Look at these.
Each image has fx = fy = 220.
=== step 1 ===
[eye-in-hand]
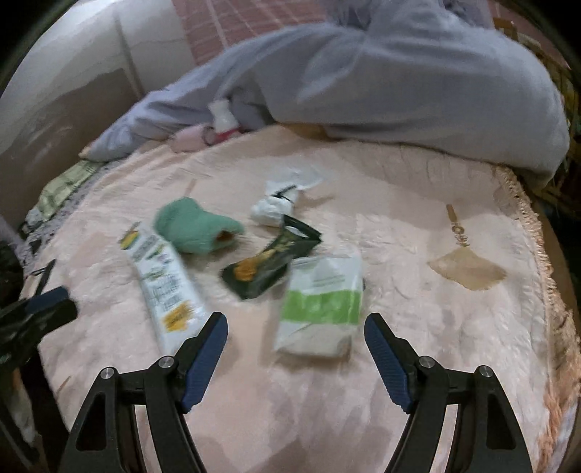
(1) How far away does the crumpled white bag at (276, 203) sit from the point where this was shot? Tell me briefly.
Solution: 0.222 m or so.
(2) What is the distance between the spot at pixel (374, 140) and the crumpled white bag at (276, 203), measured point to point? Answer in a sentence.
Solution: I get 0.149 m.
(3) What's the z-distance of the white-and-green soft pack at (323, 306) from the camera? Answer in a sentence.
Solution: Its depth is about 0.146 m.
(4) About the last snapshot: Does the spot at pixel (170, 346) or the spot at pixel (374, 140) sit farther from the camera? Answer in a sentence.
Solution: The spot at pixel (374, 140) is more distant.
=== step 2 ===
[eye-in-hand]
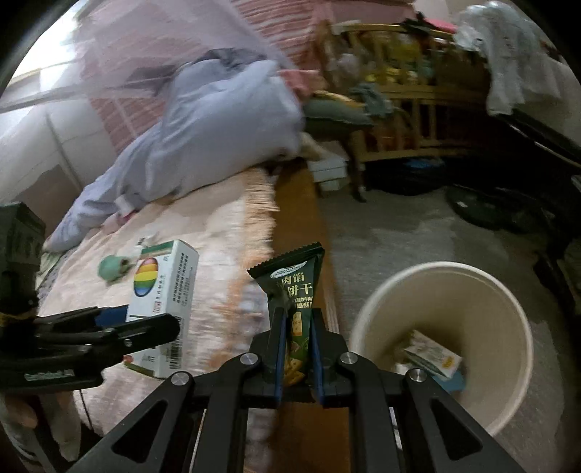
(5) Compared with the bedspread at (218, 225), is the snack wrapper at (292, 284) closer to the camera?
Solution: Yes.
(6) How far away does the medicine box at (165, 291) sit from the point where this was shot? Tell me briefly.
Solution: Estimated at 0.130 m.
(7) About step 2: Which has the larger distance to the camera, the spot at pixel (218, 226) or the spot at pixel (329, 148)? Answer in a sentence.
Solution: My answer is the spot at pixel (329, 148).
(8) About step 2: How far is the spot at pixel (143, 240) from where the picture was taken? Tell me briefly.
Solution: About 0.407 m from the camera.
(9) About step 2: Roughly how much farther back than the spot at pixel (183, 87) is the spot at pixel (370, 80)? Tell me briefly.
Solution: 0.300 m behind.
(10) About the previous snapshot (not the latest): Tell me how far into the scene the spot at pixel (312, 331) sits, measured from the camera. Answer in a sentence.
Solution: That's 0.138 m.
